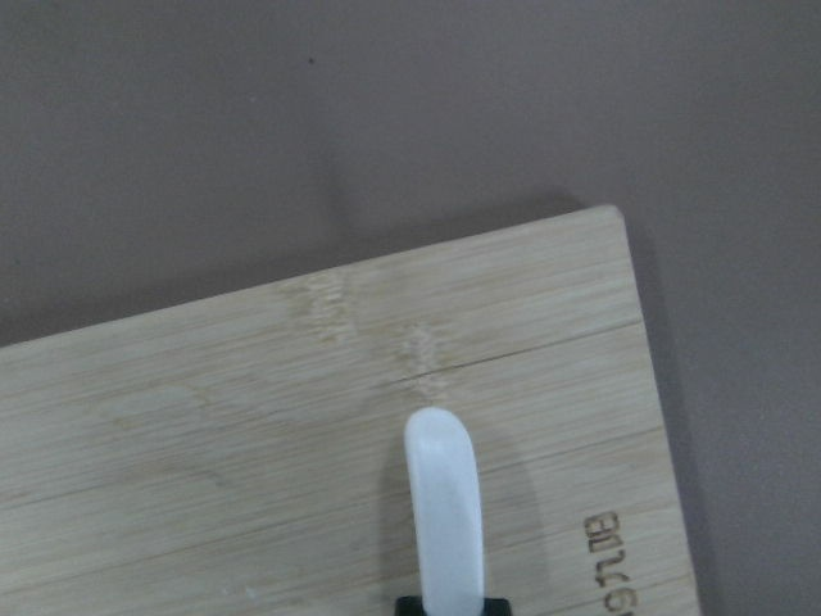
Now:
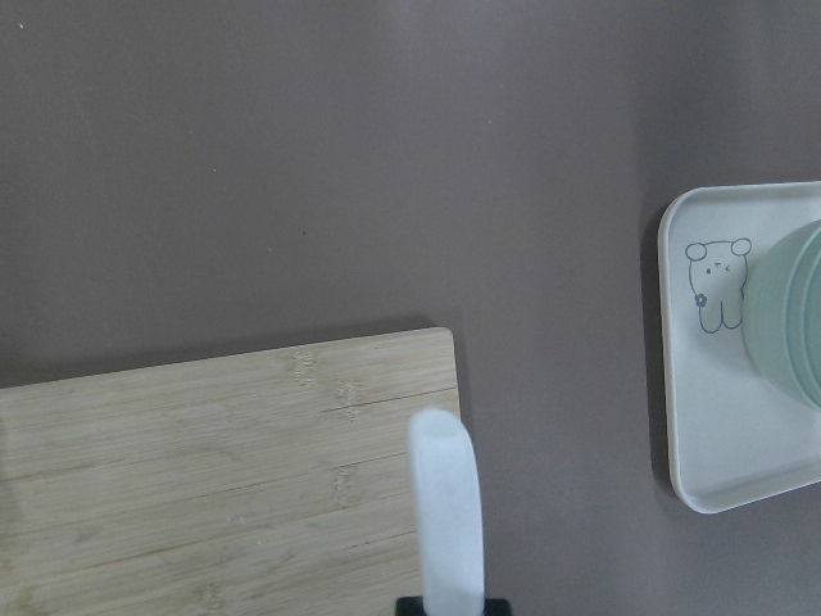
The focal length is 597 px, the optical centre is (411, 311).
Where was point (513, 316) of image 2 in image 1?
[747, 173]
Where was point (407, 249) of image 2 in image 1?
[511, 67]
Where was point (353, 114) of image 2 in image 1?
out of view
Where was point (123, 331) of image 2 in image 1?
[27, 275]
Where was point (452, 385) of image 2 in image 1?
[631, 318]
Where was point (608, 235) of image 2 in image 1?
out of view
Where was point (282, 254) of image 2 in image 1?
[276, 108]
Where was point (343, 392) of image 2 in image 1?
[409, 347]
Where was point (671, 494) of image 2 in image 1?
out of view
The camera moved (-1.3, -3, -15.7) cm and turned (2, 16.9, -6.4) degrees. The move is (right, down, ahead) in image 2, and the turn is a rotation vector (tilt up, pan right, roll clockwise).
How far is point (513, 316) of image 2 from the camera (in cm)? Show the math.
In image 1: (747, 173)
Lens distortion: small
With the camera's turn undone = (747, 173) rotated by (-2, -16.9, 6.4) degrees = (552, 233)
Shift in y = 233 − 316 = -83 px
Pixels from centre = 233 − 311 = -78 px
Depth = (focal length × move down − pixels from centre × move ahead) / shift = (597 × (-3) − (-78) × (-15.7)) / (-83) = (-1791 − 1224.6) / (-83) = -3015.6 / (-83) = 36.3 cm
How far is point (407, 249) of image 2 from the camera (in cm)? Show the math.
In image 1: (511, 67)
Lens distortion: small
With the camera's turn undone = (511, 67) rotated by (-2, -16.9, 6.4) degrees = (359, 96)
Shift in y = 96 − 249 = -153 px
Pixels from centre = 96 − 311 = -215 px
Depth = (focal length × move down − pixels from centre × move ahead) / shift = (597 × (-3) − (-215) × (-15.7)) / (-153) = (-1791 − 3375.5) / (-153) = -5166.5 / (-153) = 33.8 cm
